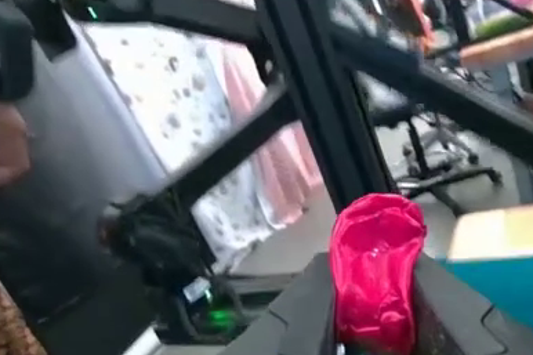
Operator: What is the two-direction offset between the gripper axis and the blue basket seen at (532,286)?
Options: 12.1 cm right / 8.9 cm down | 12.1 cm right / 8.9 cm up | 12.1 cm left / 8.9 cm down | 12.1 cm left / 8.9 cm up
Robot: 12.1 cm right / 8.9 cm down
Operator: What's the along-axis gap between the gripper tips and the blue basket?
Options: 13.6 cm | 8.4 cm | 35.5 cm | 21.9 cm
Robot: 13.6 cm
